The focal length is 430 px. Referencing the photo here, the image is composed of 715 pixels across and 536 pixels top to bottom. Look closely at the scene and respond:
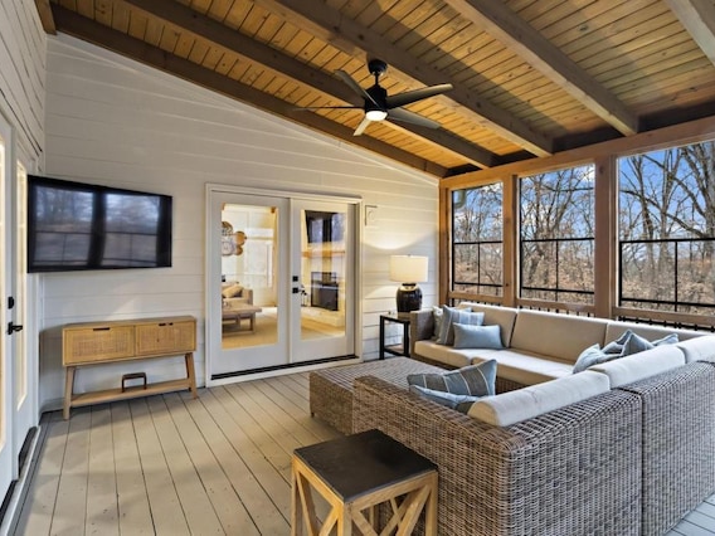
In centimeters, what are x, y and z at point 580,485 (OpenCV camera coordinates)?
(87, 85, 163)

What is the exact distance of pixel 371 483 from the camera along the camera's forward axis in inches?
59.5

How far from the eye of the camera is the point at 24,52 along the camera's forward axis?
290 cm

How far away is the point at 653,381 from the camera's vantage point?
2.06 m

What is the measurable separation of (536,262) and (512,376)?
1816 millimetres

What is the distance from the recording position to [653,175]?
3.85m

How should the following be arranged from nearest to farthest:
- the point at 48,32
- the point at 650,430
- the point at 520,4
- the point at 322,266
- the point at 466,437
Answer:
1. the point at 466,437
2. the point at 650,430
3. the point at 520,4
4. the point at 48,32
5. the point at 322,266

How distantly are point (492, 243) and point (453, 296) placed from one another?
3.23ft

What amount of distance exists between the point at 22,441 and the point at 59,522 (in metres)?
1.10

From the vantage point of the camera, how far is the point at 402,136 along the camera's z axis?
5297 mm

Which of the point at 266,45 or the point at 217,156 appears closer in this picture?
the point at 266,45

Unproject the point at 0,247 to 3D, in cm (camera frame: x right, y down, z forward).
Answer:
(-204, -12, 254)

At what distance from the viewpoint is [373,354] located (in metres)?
5.66

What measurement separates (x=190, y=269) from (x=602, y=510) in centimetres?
399

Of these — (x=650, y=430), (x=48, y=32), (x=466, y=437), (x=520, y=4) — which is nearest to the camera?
(x=466, y=437)

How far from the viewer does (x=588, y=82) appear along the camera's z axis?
3.48 m

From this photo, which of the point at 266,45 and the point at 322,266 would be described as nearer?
the point at 266,45

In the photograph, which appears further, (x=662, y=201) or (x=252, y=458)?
(x=662, y=201)

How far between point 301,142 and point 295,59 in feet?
3.84

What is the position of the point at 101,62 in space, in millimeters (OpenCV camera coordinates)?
(-2353, -1896, 4035)

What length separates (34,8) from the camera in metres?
3.30

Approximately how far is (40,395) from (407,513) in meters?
3.63

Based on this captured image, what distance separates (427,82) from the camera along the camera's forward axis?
371cm
